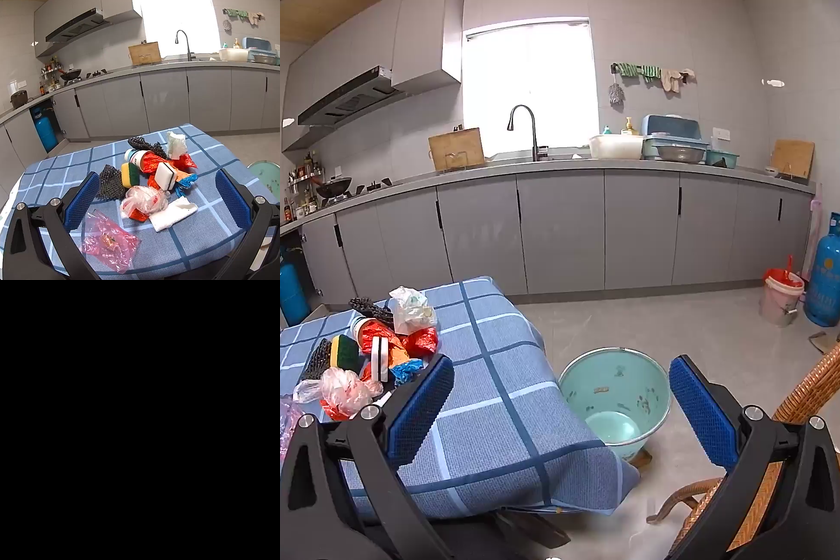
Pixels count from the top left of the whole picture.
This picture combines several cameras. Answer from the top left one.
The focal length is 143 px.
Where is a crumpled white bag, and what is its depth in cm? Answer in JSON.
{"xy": [176, 145], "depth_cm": 37.2}
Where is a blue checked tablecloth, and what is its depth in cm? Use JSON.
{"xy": [204, 229], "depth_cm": 24.1}
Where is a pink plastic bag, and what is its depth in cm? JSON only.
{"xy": [109, 243], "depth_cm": 21.1}
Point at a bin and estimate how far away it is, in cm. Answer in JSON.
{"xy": [269, 181], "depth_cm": 47.9}
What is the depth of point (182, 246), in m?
0.215
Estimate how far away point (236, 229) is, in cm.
21.8
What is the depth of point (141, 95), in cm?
134.6
